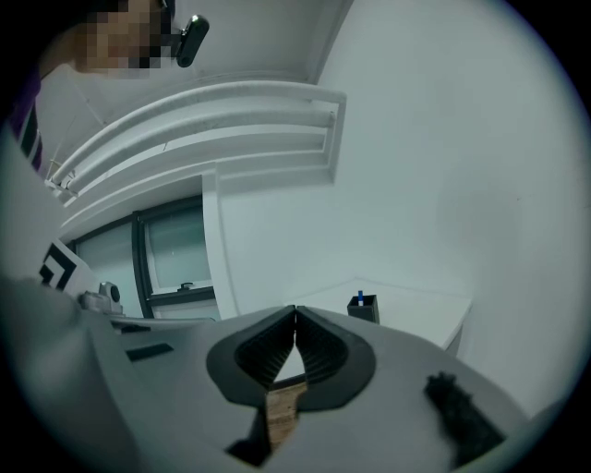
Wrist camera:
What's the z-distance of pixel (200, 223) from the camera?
45.8 inches

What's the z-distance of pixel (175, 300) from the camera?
39.1 inches

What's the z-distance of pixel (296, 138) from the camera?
43.2 inches

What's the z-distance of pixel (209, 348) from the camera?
1.9 inches

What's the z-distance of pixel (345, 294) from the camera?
31.8 inches

